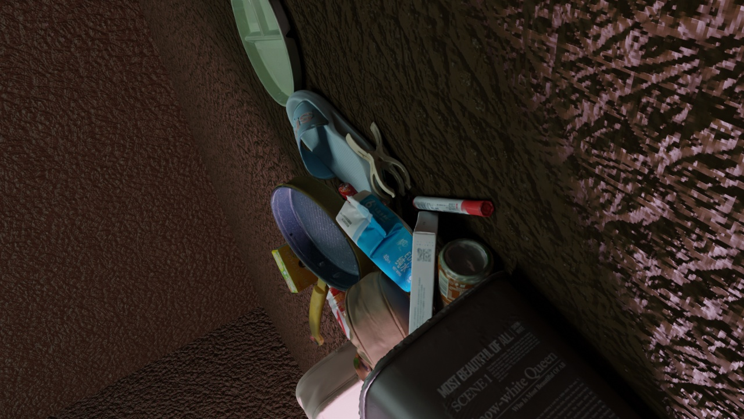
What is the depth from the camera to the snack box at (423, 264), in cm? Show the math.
Edges: (426, 211), (419, 326)
Physical size across the line of sight ≈ 13.1 cm
Apparent size = √((426 - 419)² + (326 - 211)²) = 115 px
Focal length ≈ 530 px
Depth = focal length · physical size / apparent size = 530 · 13.1 / 115 = 60.4 cm
